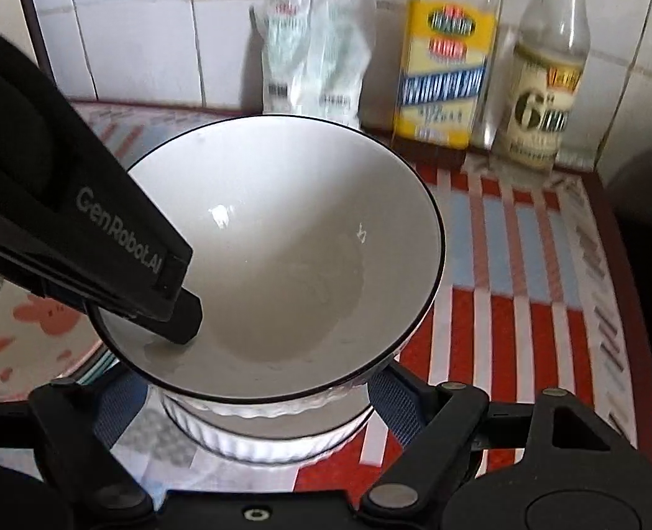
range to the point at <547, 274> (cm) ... 34.3
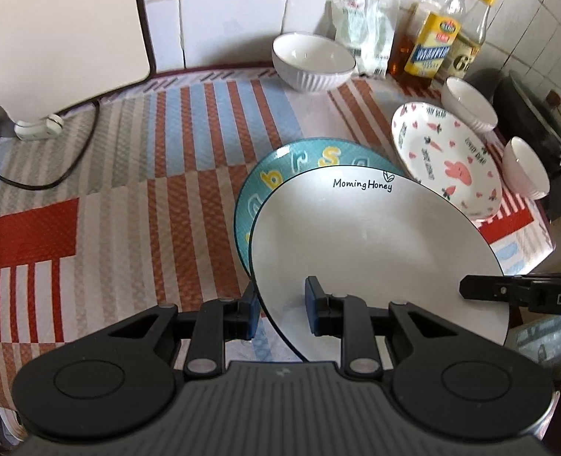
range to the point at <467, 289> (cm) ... 17.3
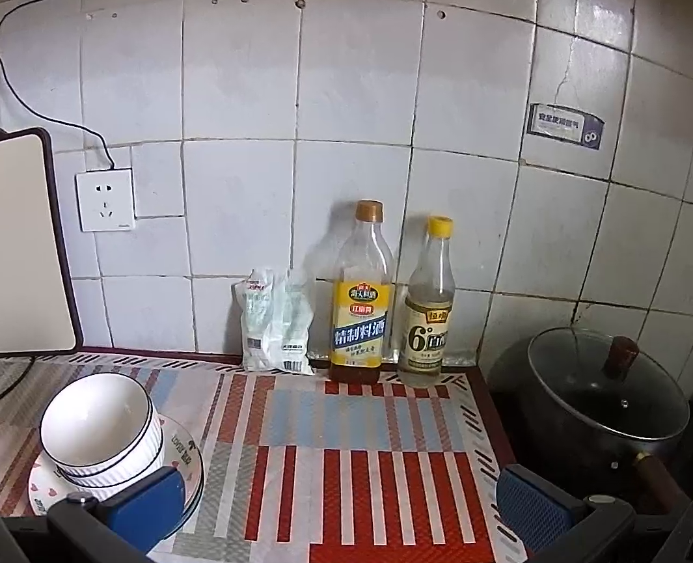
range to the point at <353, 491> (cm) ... 49.8
